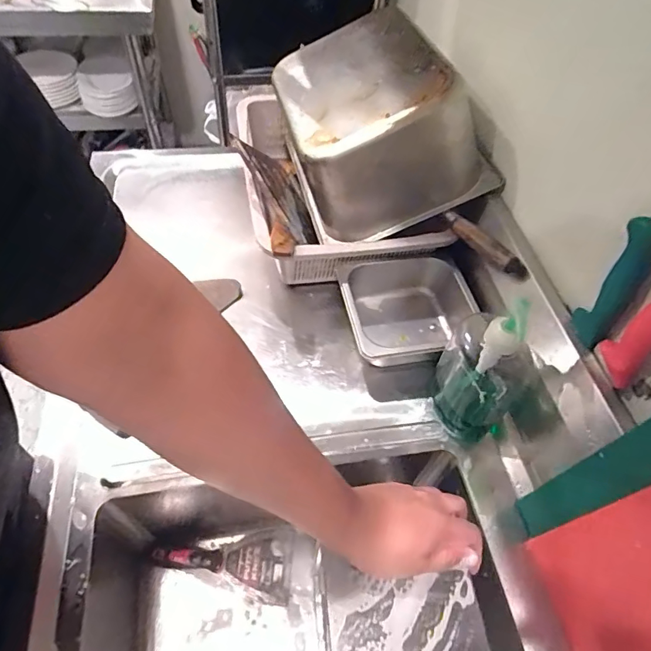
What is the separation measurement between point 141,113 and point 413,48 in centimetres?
116.8

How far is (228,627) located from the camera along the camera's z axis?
0.625 meters

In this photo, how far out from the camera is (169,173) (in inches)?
32.61

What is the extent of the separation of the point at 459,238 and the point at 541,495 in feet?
1.051

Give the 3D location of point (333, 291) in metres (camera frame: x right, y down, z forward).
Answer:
(0.012, -0.052, 0.696)

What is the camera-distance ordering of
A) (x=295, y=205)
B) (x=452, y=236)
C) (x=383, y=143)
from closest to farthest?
(x=383, y=143)
(x=452, y=236)
(x=295, y=205)

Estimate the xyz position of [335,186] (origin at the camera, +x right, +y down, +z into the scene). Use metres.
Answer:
(0.013, -0.175, 0.584)

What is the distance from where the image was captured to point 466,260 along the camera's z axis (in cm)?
61.9

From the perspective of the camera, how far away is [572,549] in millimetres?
442

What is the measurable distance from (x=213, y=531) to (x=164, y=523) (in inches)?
3.70

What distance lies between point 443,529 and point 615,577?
0.150 m

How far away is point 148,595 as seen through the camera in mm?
628

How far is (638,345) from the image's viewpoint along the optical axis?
425 mm

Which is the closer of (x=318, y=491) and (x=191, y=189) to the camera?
(x=318, y=491)

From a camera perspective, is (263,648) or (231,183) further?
(231,183)

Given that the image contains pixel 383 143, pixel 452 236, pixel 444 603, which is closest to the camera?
pixel 444 603

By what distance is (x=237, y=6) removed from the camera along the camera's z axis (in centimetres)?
118.6

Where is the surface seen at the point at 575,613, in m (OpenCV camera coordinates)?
(0.234, 0.270, 0.434)

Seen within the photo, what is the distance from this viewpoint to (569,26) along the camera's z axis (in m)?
0.916

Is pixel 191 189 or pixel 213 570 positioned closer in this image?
pixel 213 570

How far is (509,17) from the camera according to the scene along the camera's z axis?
0.949 meters

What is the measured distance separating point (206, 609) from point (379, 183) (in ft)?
2.030

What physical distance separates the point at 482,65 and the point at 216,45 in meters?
0.683
